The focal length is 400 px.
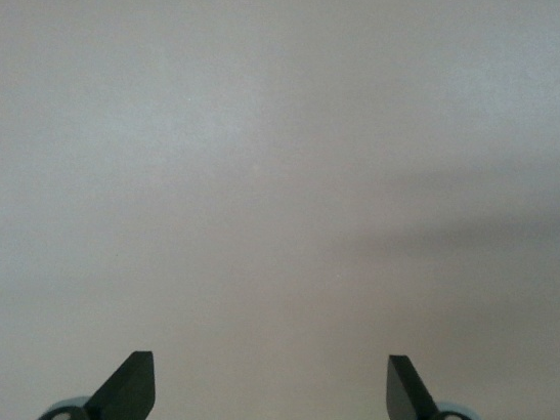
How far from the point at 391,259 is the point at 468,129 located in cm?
22.1

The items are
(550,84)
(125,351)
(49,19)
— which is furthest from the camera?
(125,351)

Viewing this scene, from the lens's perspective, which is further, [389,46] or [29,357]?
[29,357]

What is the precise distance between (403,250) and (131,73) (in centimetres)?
48.3

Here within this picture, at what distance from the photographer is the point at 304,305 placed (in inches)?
24.61

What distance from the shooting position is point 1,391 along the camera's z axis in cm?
69.0

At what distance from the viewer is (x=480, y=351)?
61.3 cm

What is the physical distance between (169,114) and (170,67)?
0.066 meters

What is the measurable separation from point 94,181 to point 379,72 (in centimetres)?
45.6

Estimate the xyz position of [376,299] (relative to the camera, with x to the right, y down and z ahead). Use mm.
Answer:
(152, 141, 615)

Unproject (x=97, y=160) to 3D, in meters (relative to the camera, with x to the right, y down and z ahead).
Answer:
(-0.277, -0.075, 0.617)

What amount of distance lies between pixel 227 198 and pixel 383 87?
0.279 meters

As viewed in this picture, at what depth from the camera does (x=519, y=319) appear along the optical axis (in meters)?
0.601

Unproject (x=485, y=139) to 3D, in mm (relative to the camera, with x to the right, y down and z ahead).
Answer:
(299, -102, 567)

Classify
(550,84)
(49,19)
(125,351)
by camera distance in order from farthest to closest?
1. (125,351)
2. (49,19)
3. (550,84)

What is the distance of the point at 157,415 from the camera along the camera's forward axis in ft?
2.214

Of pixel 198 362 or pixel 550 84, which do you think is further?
pixel 198 362

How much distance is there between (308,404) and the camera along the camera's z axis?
2.132 feet

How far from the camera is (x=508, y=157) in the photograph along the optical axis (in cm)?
56.8

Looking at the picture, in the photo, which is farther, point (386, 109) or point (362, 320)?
point (362, 320)

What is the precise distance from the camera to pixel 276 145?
59.2cm

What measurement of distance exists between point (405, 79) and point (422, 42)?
53 millimetres

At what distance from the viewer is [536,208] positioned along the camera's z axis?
0.575m
